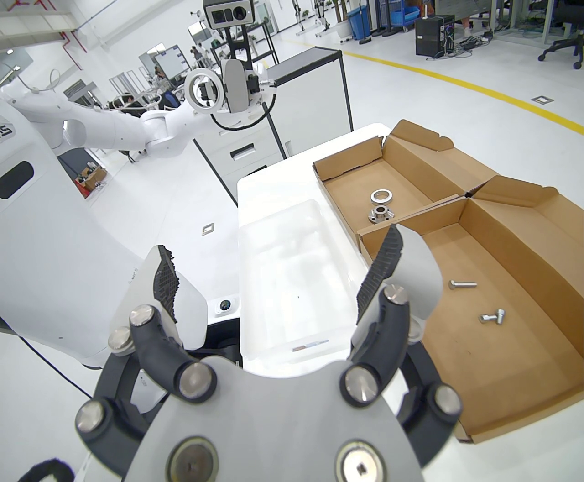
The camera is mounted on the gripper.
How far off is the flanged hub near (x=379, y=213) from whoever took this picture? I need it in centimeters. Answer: 49.9 centimeters
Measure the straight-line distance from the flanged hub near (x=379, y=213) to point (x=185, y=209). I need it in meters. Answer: 2.423 meters
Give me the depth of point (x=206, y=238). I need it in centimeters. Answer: 197.5 centimeters
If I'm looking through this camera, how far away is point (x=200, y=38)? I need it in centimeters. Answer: 471.2 centimeters
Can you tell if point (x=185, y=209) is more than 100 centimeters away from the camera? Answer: yes
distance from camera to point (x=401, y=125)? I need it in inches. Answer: 24.3 inches
